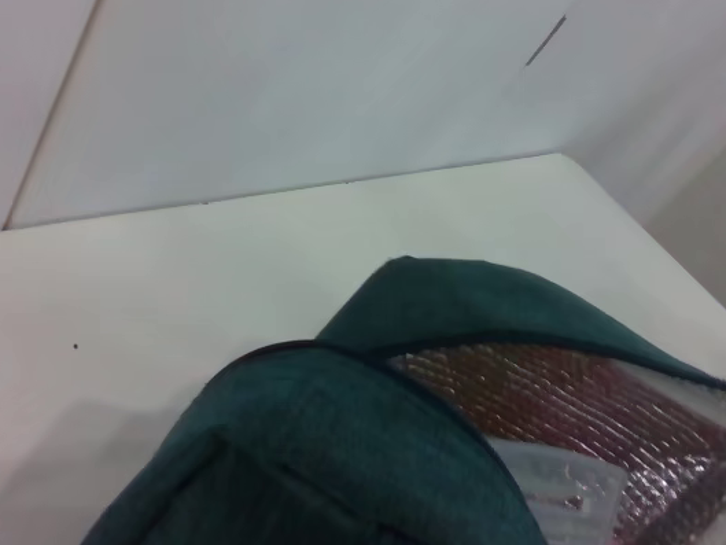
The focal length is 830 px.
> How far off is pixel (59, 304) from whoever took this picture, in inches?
I'd estimate 14.5 inches.
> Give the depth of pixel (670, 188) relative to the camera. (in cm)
Around 149.1 centimetres.
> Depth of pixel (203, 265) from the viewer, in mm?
Approximately 438 millimetres.
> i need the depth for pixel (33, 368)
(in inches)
Around 13.3 inches.
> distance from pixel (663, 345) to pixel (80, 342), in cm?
48.4 centimetres or so.
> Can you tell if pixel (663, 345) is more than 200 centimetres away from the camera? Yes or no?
no
